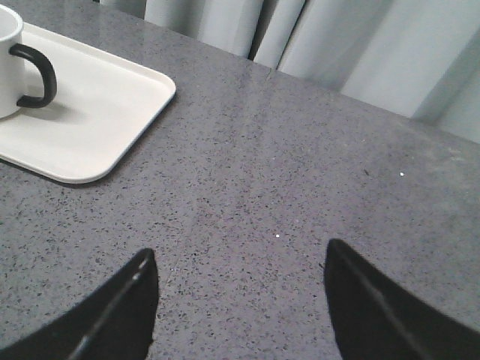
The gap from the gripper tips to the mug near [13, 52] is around 32.2 centimeters.
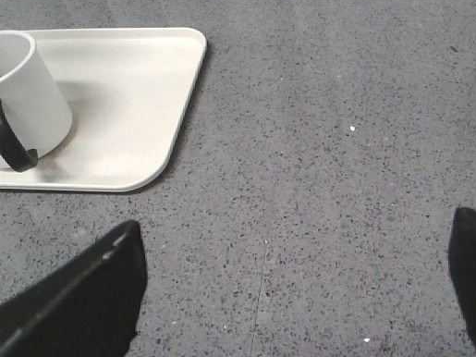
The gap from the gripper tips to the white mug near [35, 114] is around 35.6 centimeters.
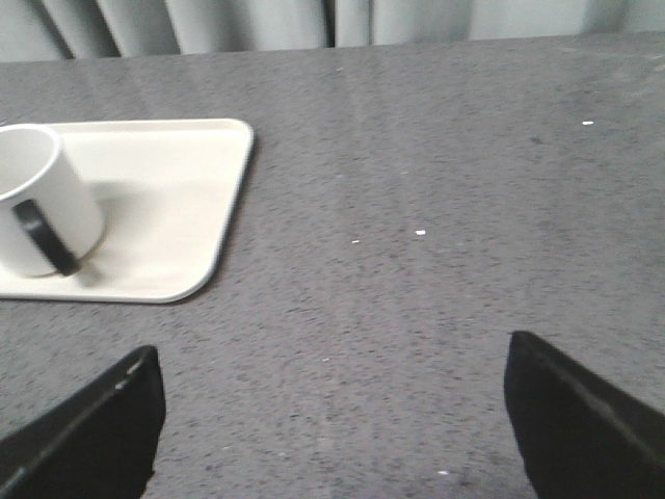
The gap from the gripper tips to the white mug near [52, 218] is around 33.9 centimeters.
